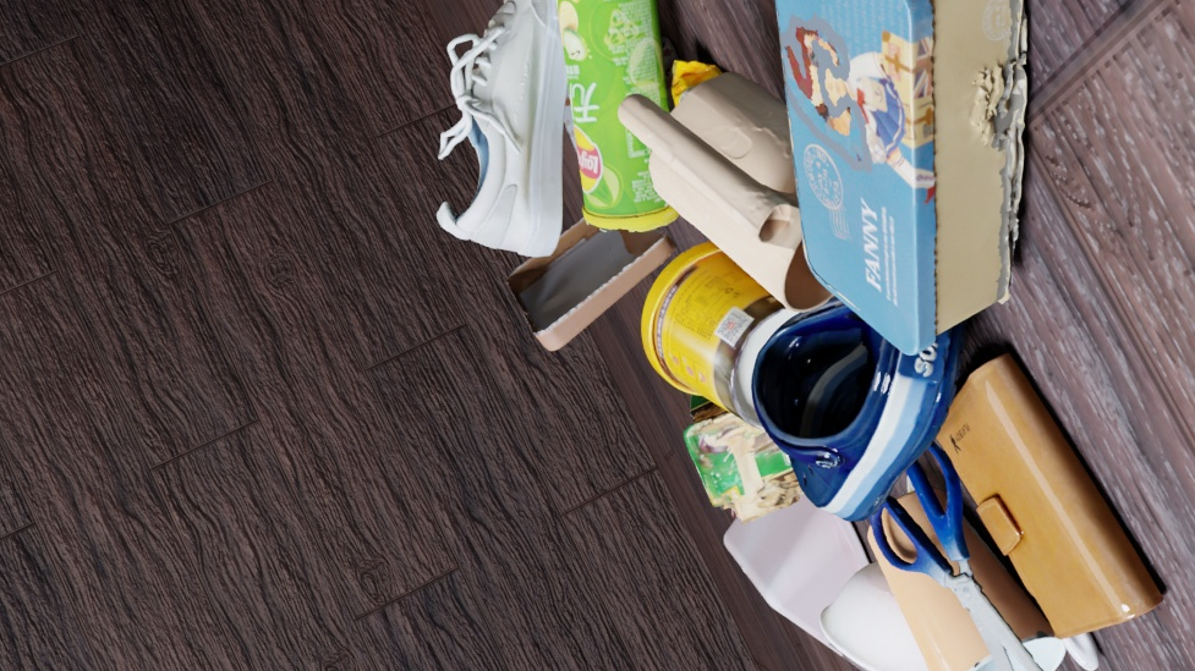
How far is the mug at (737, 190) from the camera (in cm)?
55.9
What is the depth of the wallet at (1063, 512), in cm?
55.2
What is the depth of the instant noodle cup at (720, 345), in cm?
79.6
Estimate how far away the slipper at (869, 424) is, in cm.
62.7
